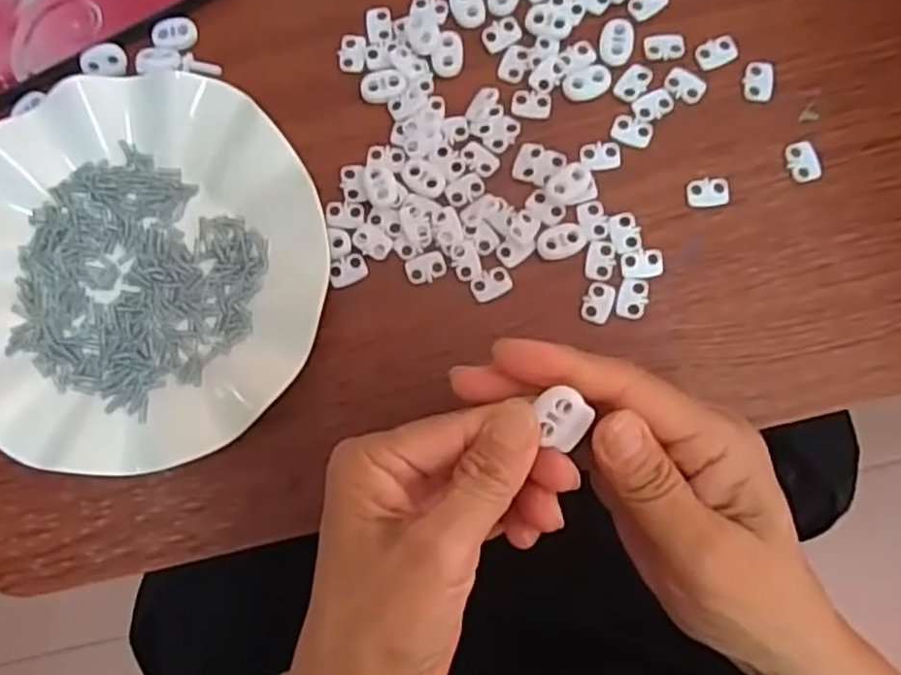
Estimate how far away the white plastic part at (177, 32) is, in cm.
37.1
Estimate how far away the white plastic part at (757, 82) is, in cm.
34.6
